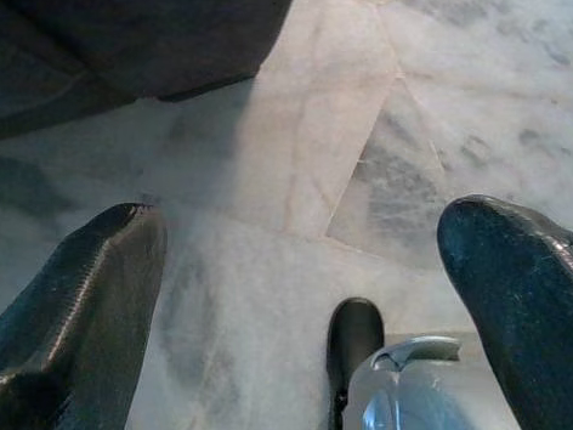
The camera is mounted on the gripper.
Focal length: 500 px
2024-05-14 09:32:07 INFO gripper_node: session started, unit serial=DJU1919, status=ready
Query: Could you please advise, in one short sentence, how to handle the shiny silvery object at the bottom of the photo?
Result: Grip it gently and steadily, as its smooth surface may be slippery.
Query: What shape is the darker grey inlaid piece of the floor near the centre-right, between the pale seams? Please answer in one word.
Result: Triangle
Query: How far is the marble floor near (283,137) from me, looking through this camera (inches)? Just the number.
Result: 26
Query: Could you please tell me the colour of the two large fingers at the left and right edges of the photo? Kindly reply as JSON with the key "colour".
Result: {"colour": "black"}
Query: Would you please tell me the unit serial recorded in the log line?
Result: The serial is DJU1919.
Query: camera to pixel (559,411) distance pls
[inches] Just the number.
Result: 3
